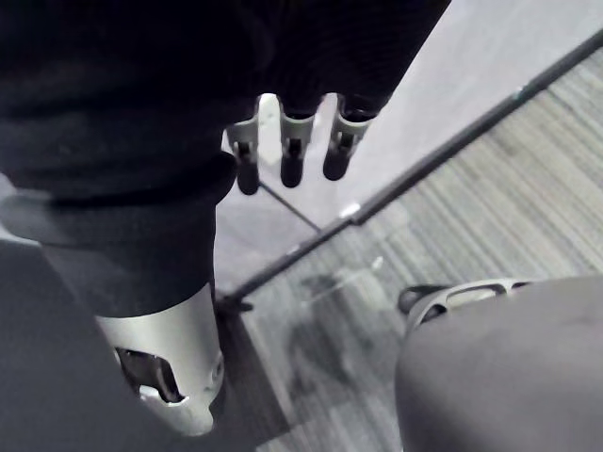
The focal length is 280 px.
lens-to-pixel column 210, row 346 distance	0.089 meters
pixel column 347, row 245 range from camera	0.597 meters
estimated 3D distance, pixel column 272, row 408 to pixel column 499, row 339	0.569 meters
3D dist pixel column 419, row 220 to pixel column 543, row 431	0.483 meters
